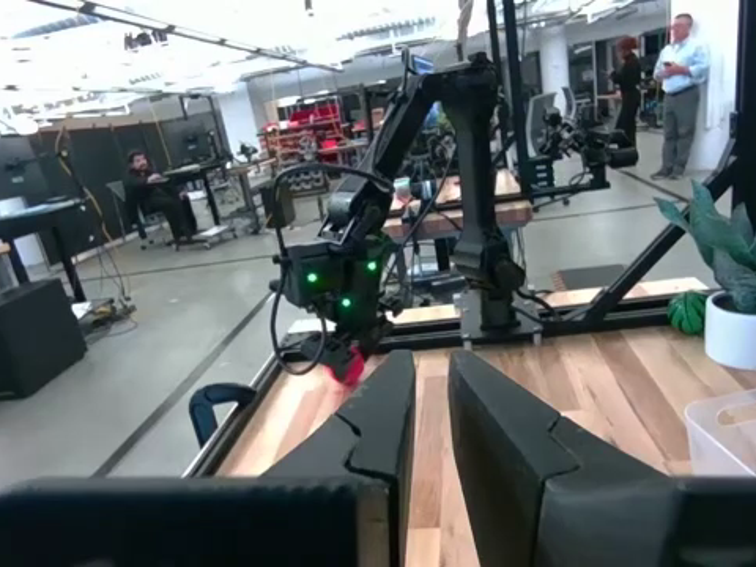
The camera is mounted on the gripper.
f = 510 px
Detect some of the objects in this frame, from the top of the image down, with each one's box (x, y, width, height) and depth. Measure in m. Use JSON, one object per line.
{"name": "desk", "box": [162, 162, 62, 63], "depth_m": 5.020}
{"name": "black office chair", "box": [107, 181, 62, 69], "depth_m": 5.436}
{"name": "green yarn ball", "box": [668, 291, 39, 44], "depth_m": 0.721}

